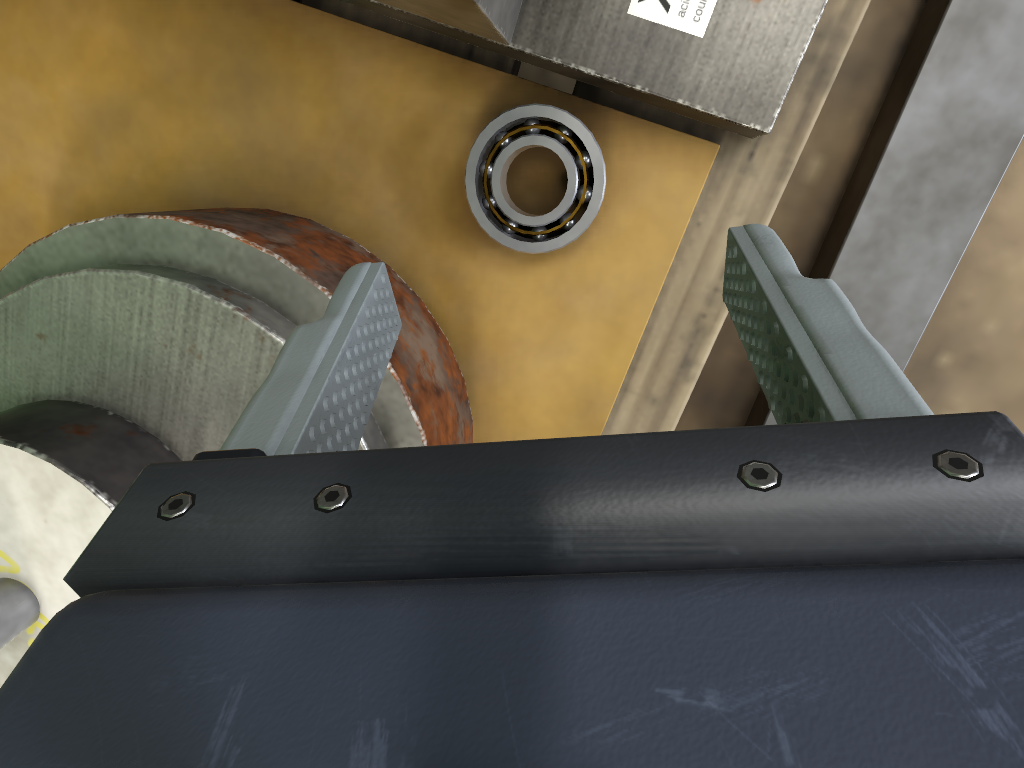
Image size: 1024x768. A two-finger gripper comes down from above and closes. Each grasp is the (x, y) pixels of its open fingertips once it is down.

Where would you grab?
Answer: [[533, 266], [540, 85]]

